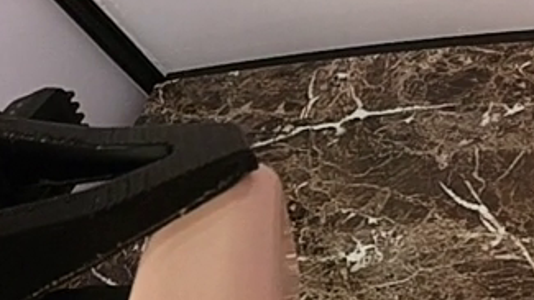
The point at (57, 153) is 34.7 cm above the table.
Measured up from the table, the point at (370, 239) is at 0.0 cm.
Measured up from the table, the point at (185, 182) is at 33.9 cm.
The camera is 40.3 cm above the table.
